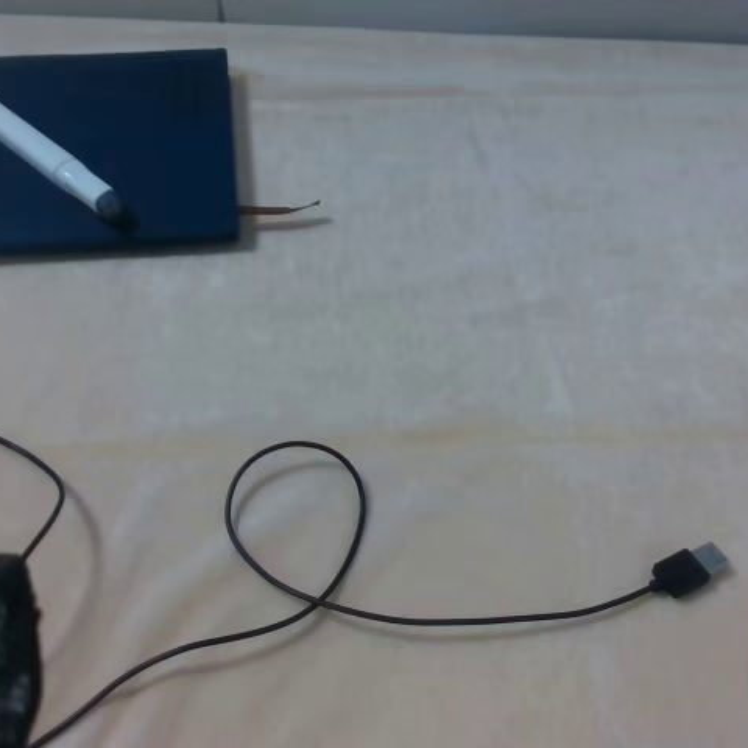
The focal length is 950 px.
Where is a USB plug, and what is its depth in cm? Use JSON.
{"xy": [689, 564], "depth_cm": 39.1}
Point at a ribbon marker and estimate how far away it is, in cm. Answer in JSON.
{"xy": [278, 211], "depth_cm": 52.4}
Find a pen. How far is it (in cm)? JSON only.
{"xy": [28, 144], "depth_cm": 50.9}
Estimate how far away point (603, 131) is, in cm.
58.8
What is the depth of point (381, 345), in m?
0.471
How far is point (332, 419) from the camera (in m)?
0.441
